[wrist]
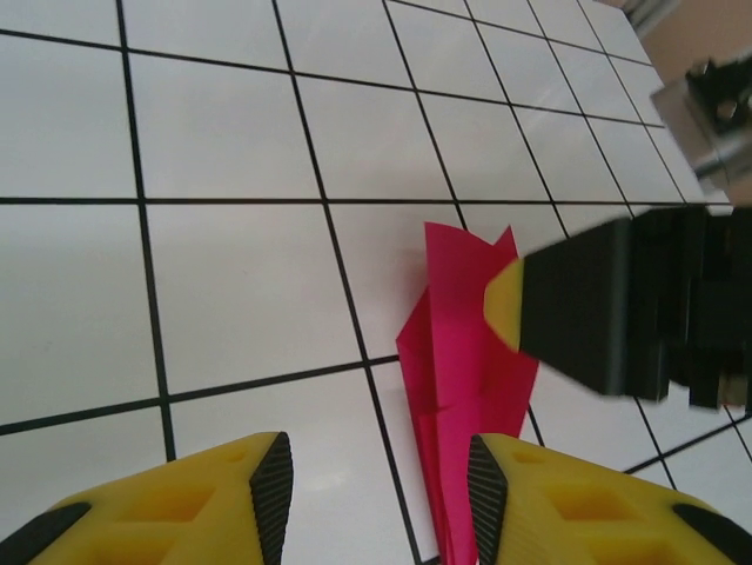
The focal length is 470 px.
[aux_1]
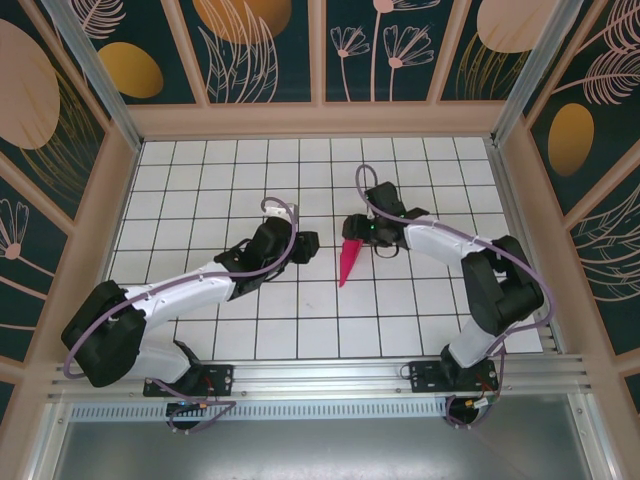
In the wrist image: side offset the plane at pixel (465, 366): 4.7 centimeters right
